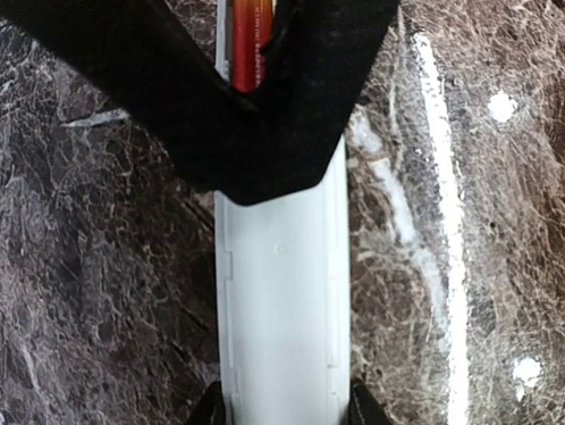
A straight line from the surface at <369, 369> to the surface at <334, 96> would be 0.082 metres long.
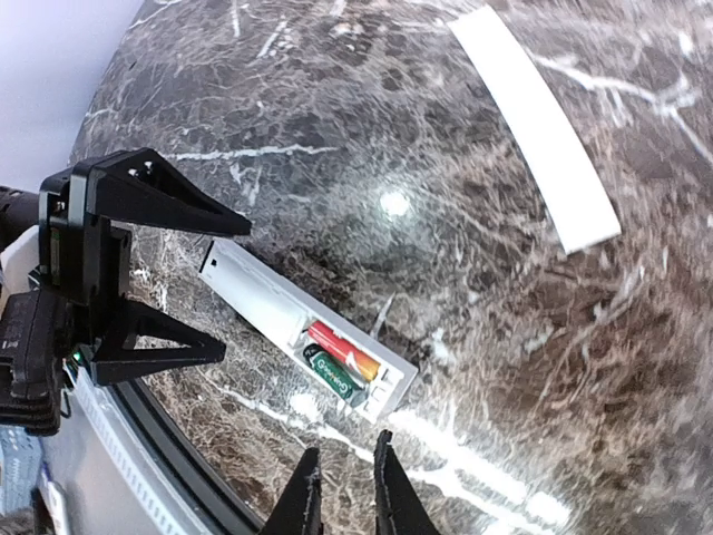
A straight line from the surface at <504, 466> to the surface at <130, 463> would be 0.338 metres long.
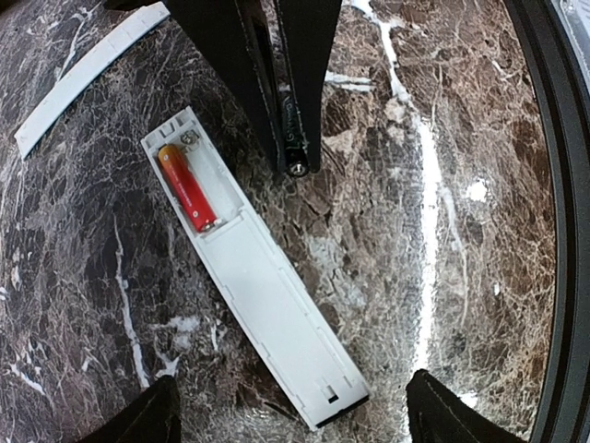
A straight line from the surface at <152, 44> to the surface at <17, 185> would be 0.139 metres long.
